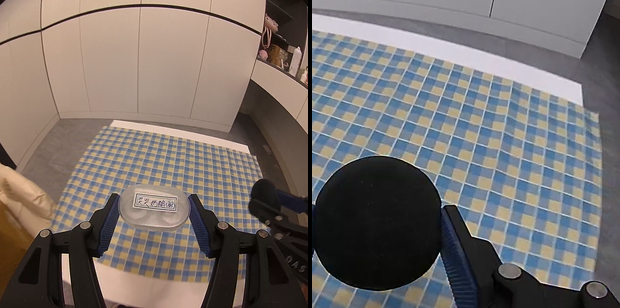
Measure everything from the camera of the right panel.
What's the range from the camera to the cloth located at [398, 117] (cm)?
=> 36.7 cm
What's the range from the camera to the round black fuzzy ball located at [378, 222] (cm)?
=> 10.9 cm
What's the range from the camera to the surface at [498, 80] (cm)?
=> 43.2 cm
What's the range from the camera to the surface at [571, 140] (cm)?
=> 40.2 cm
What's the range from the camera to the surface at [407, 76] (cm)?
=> 40.5 cm
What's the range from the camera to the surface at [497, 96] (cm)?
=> 41.6 cm
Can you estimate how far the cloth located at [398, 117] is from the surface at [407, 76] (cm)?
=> 7.1 cm
